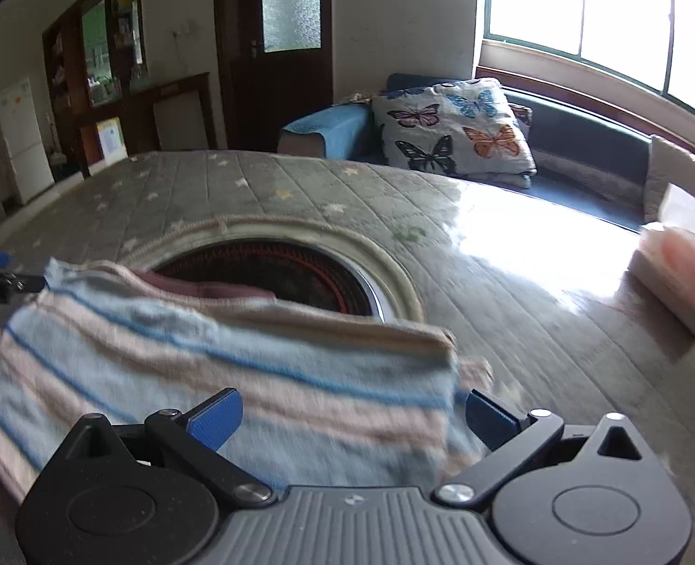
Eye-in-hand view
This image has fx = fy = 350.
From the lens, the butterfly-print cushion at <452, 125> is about 48.8 inches away.
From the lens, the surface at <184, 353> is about 8.0 inches away.
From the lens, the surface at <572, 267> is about 11.3 inches away.
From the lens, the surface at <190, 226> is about 13.7 inches away.
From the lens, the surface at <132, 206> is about 16.3 inches away.
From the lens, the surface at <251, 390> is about 7.4 inches away.
